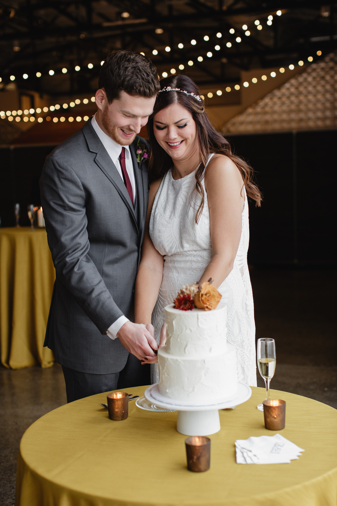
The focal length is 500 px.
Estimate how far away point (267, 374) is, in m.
1.545
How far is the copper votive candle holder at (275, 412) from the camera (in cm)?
140.6
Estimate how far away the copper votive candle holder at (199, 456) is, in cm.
117.1
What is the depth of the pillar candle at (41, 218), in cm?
514.8
